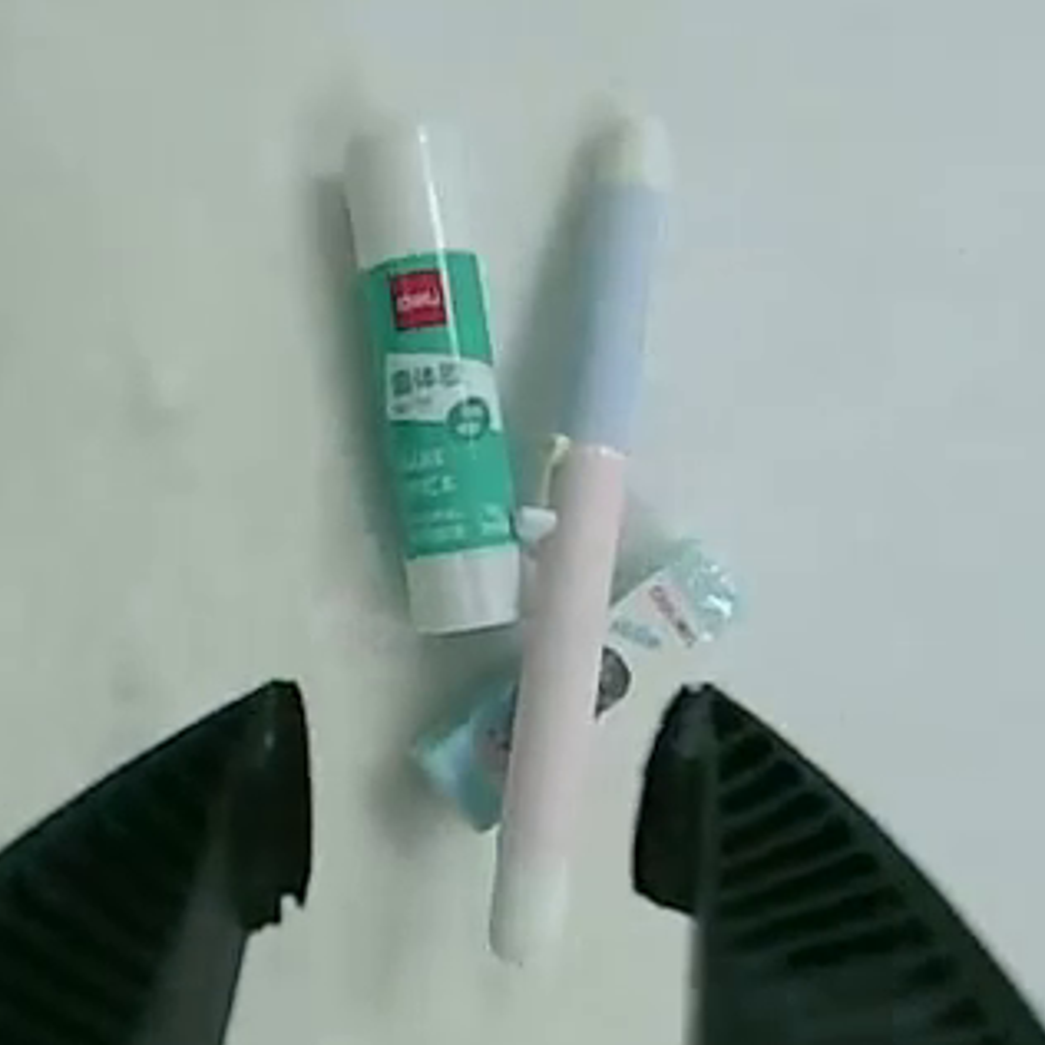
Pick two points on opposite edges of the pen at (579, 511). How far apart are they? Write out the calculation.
Real size ≈ 14.7 cm
Edge pixels: (517, 962), (633, 120)
Apparent size = sqrt((633 - 517)^2 + (962 - 120)^2) = 850 px
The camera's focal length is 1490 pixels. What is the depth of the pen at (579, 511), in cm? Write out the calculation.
Distance = focal length * real size / apparent size = 1490 * 14.7 / 850 = 25.8 cm
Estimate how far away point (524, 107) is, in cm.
26.3
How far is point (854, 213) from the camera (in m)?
0.275
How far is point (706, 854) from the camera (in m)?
0.103
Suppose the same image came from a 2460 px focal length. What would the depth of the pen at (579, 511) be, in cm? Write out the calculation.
Distance = focal length * real size / apparent size = 2460 * 14.7 / 850 = 42.5 cm
